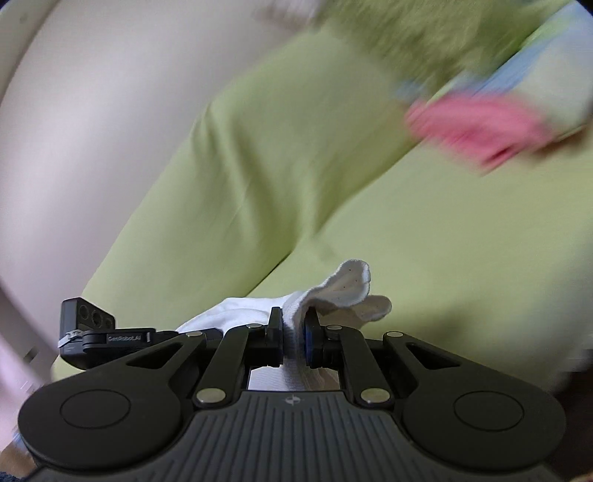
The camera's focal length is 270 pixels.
pale wall (x, y): [92, 129]
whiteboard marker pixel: Not visible.
